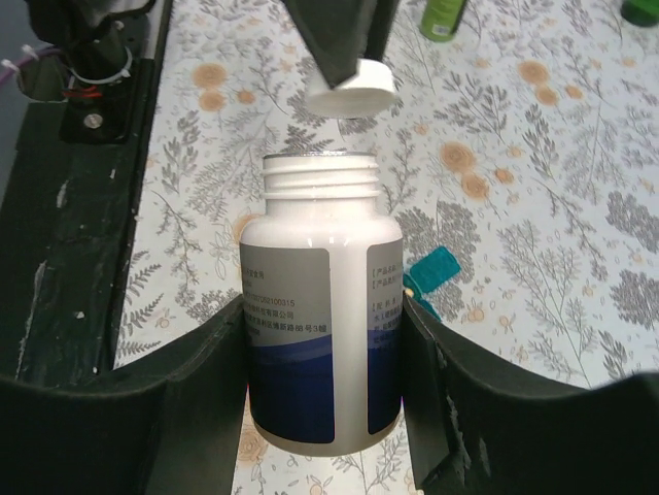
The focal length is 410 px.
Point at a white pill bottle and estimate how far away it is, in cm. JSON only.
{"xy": [321, 260], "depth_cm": 10.3}
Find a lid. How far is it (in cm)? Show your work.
Pixel: (367, 93)
Edges: (307, 96), (392, 83)
Size in pixels = √((392 - 307)² + (96 - 83)²) = 86 px
Actual size ≈ 3.7 cm
Distance from the camera = focal length · actual size / size in pixels = 410 · 3.7 / 86 = 17.6 cm
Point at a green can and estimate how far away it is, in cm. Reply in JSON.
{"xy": [443, 14], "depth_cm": 48.8}
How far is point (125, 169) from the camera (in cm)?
42.0
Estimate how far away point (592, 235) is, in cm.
41.7
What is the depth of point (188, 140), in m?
0.435
